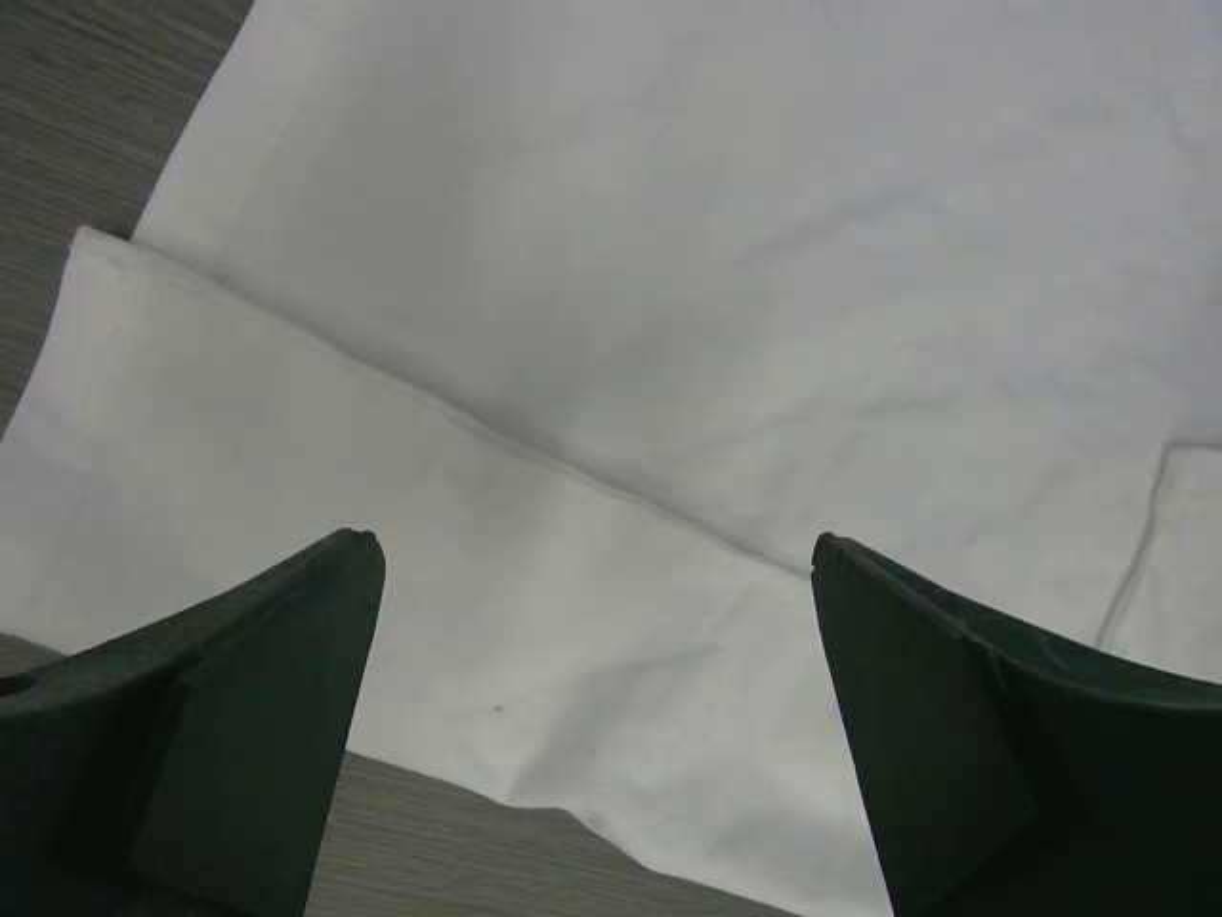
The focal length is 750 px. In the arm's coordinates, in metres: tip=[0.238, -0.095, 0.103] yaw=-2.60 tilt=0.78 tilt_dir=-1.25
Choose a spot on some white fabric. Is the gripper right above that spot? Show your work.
White fabric: pixel (795, 272)
Where the gripper would land: (538, 487)
Gap right in the picture ≈ 0.084 m
Gap up in the picture ≈ 0.067 m
Picture right, in the arm's axes = (cos(yaw), sin(yaw)) = (cos(-2.60), sin(-2.60)) = (-0.857, -0.516)
Picture up, in the arm's axes = (-sin(yaw), cos(yaw)) = (0.516, -0.857)
Move = gap right × picture right + gap up × picture up = 0.084 × (-0.857, -0.516) + 0.067 × (0.516, -0.857) = (-0.037, -0.101) m
Target = tip + move = (0.238, -0.095) + (-0.037, -0.101) = (0.201, -0.196) m
Length of the move = √((-0.037)² + (-0.101)²) = 0.108 m
Lined up (within 0.02 m)? 0.108 ≥ 0.02, so no
